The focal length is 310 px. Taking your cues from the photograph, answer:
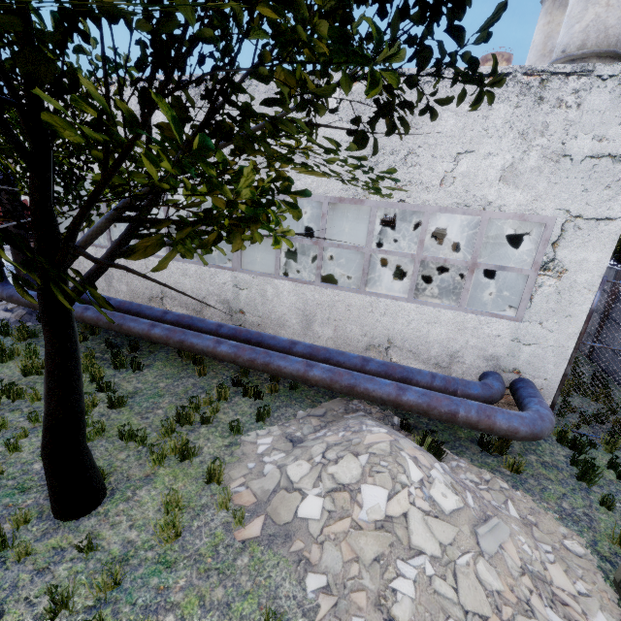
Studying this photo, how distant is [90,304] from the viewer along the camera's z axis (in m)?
10.7

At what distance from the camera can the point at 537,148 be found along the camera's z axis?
6.58m

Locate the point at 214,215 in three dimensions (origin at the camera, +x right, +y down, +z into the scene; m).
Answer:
(-0.82, -0.81, 2.67)

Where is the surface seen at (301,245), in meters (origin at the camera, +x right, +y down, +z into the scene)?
(-0.43, -3.05, 14.45)

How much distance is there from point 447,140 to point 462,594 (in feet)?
27.1

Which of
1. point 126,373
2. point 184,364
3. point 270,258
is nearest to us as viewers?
point 126,373

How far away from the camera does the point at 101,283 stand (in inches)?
470

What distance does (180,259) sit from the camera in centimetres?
1045

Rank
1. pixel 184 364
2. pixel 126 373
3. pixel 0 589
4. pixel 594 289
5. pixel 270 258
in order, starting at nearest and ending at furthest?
pixel 0 589 → pixel 594 289 → pixel 126 373 → pixel 184 364 → pixel 270 258

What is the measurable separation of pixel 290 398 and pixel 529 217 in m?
7.17

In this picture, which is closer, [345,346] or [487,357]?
[487,357]

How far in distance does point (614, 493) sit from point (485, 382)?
9.93 feet

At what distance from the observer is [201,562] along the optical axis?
175 inches

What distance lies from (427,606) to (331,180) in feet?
27.3

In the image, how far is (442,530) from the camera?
4.65m

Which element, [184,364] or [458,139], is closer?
[458,139]

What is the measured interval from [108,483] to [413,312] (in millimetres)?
7605

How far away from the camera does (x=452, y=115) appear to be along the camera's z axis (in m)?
6.89

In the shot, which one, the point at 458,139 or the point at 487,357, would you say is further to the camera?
the point at 487,357

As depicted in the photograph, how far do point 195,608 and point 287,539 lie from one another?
1.44 m

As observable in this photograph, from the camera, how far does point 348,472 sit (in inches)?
203

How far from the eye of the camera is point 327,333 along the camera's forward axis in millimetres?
9398

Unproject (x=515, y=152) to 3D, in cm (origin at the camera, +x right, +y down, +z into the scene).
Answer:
(444, -341, 671)
